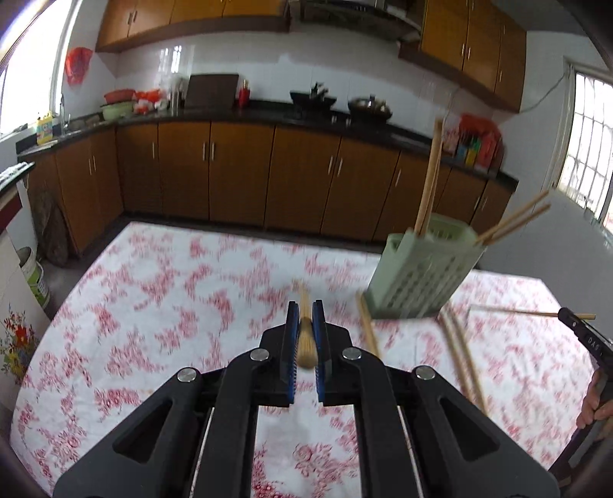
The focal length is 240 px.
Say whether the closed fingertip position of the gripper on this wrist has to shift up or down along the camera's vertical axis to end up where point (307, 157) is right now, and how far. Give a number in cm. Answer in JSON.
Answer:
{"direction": "up", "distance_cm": 56.3}

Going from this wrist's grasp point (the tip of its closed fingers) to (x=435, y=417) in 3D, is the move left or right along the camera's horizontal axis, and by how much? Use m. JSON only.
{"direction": "right", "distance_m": 0.034}

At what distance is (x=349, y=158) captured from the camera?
129.7 cm

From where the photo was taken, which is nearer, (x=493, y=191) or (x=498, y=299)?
(x=498, y=299)

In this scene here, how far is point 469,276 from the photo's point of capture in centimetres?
44.8

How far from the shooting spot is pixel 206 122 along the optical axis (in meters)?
1.134

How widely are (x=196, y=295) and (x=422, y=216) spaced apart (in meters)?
0.286

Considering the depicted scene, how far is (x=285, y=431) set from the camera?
0.173 meters

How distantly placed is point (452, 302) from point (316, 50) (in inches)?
73.79

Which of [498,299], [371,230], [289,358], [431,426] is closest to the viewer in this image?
[431,426]

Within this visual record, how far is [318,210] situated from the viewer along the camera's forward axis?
4.918 feet

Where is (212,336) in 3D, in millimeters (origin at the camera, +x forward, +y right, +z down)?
(245, -108, 101)

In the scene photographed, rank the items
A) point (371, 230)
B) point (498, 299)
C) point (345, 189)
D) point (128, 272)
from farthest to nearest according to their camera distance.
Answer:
point (371, 230) → point (345, 189) → point (498, 299) → point (128, 272)

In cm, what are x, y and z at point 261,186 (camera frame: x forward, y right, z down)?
(139.3, -27.0, -37.9)

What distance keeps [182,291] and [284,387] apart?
0.277 meters

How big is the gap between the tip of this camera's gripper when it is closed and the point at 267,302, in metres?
0.185

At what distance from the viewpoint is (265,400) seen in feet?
0.201

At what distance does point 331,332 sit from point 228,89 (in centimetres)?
192.0

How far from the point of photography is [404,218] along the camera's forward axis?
1.536 metres

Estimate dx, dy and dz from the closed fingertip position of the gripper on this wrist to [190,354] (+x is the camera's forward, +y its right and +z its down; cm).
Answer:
(8.8, -12.6, 8.1)

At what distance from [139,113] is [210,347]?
195.8 centimetres

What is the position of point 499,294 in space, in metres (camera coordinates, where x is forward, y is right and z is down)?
(0.414, 0.458, 0.107)

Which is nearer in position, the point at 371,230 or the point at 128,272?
the point at 128,272

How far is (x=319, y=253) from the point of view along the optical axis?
0.410 meters

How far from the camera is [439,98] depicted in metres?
1.491

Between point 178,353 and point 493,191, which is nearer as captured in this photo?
point 178,353

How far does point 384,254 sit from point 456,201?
156.4 cm
